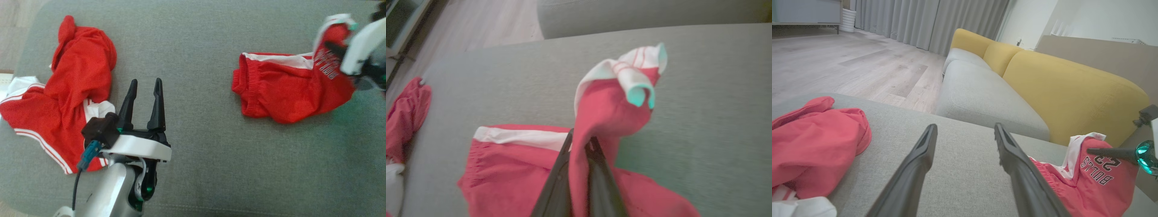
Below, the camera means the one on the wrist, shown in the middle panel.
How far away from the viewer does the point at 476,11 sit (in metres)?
1.241

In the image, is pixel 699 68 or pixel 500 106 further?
pixel 500 106

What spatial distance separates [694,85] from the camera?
6.67 inches

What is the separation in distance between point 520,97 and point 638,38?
8.19 inches

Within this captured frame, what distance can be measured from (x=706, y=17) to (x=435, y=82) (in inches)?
26.35

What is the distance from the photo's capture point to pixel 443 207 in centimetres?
23.9

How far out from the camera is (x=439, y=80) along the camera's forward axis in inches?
14.85

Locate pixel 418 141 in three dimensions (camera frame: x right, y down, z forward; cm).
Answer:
(-36.2, 4.7, 31.9)

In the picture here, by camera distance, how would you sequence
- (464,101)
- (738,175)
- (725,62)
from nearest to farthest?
(738,175)
(725,62)
(464,101)

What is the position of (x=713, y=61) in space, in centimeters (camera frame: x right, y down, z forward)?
(16.3, -7.2, 17.4)

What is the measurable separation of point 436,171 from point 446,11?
82.63 inches

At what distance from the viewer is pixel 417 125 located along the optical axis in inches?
12.89

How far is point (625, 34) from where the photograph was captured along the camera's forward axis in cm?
23.5

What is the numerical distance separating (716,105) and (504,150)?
24.2 cm

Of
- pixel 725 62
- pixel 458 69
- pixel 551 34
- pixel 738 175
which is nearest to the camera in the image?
pixel 738 175

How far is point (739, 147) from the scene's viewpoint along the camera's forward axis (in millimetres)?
137

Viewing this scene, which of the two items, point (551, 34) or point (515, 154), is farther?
point (551, 34)

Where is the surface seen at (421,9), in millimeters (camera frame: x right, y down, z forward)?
(-1601, -1129, 1376)

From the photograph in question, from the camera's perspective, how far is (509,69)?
28.7 cm

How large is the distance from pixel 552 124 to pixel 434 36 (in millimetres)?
2039

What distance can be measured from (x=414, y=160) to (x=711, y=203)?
1.687ft

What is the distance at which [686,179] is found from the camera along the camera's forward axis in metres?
0.143

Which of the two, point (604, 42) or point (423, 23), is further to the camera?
point (423, 23)
